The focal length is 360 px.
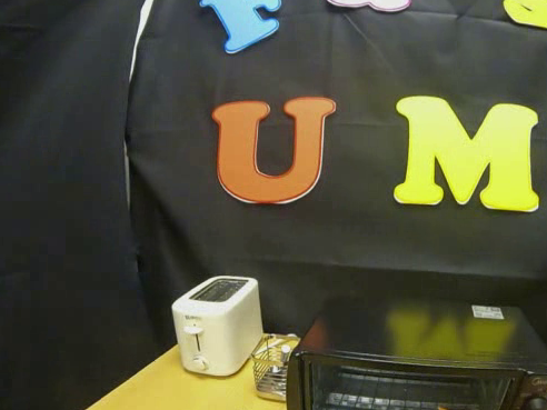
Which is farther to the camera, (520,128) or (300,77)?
(300,77)

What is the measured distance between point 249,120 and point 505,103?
602mm

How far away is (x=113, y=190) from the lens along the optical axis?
2.800 feet

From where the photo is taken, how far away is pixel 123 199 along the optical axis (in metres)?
0.88

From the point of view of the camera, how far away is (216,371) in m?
0.56

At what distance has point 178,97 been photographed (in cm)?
89.9

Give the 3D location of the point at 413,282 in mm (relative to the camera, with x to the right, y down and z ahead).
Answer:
(302, 188, 709)

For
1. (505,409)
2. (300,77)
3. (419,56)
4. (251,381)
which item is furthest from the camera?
(300,77)

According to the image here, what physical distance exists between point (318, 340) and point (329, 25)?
2.725 ft

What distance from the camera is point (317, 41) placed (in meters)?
0.82

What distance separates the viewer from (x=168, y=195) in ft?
2.93

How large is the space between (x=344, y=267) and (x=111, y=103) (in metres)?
0.76

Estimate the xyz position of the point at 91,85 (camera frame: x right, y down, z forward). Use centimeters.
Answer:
(-47.5, -36.6, 77.9)

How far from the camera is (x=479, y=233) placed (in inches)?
26.13

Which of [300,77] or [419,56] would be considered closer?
[419,56]

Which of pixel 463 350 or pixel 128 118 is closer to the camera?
pixel 463 350

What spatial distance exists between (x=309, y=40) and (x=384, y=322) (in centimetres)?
77.5

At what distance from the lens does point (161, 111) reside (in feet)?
2.96

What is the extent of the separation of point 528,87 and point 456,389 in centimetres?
75.7

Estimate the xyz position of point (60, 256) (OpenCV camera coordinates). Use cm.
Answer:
(-50.2, 10.1, 71.4)

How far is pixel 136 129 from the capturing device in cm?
91.4

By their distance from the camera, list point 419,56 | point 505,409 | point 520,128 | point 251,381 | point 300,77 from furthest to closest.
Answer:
point 300,77 → point 419,56 → point 520,128 → point 251,381 → point 505,409

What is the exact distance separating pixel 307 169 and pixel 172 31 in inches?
25.51
